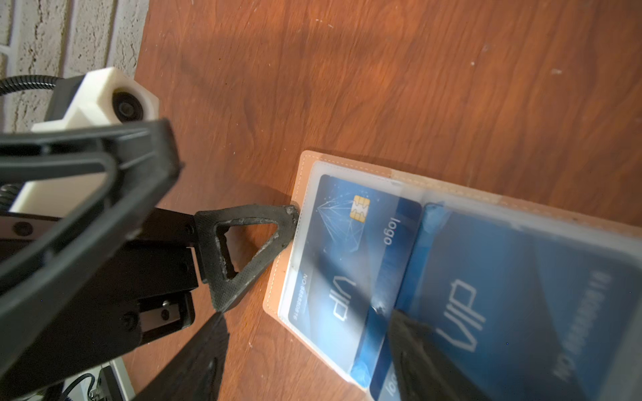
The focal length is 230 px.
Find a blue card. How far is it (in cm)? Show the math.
Position in the image: (364, 223)
Opposite edges: (324, 353), (373, 189)
Size in pixels = √((373 − 324)² + (353 − 189)²) = 171 px
Real size ≈ 8.9 cm
Depth = focal length × real size ÷ size in pixels = 230 × 8.9 ÷ 171 = 12.0 cm
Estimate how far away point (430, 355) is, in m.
0.07
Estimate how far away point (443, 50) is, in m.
0.10
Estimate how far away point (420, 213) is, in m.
0.10
